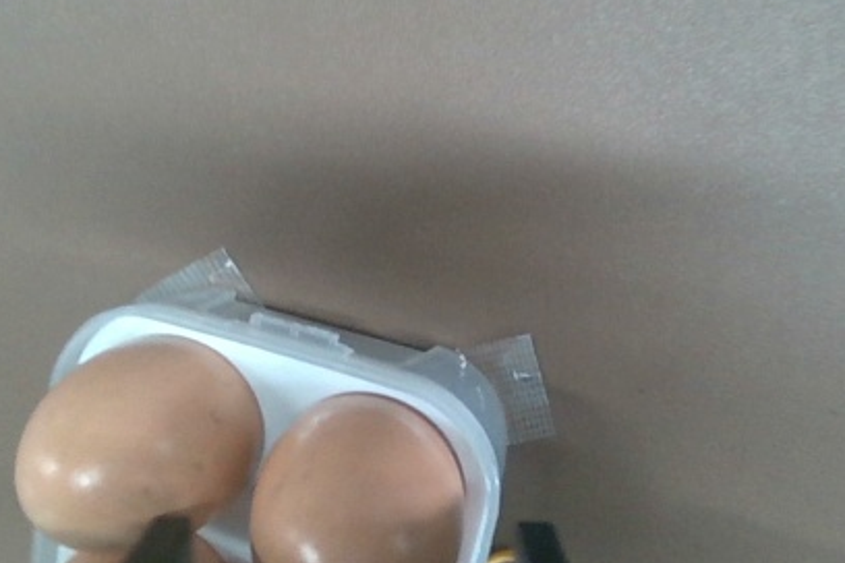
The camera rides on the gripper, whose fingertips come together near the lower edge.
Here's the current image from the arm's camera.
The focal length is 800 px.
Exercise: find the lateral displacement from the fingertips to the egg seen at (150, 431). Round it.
About 0.04 m to the left.
